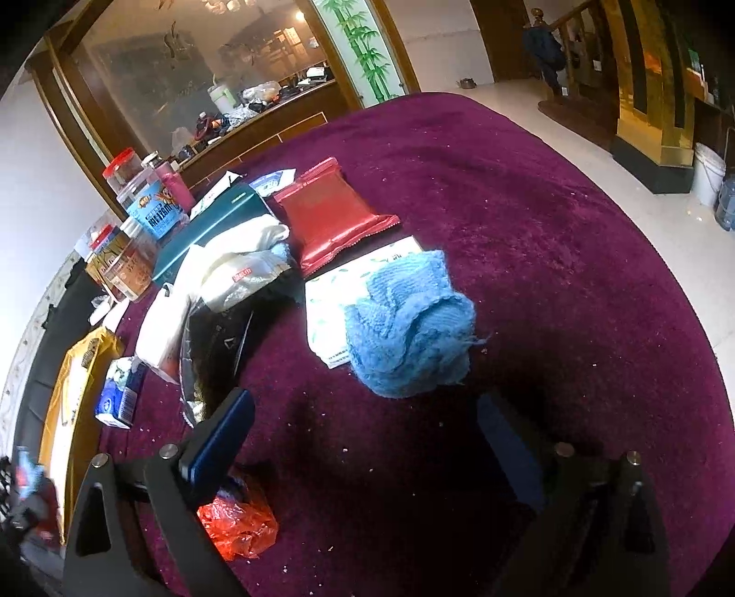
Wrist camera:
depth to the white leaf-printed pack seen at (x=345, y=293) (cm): 14.9
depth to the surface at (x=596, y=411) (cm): 8.6
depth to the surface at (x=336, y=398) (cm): 14.1
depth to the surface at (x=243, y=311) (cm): 16.7
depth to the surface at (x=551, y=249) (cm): 14.4
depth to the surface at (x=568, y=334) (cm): 11.3
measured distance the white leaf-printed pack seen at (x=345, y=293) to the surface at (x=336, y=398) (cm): 5.5
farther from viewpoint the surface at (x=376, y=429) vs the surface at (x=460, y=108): surface at (x=460, y=108)
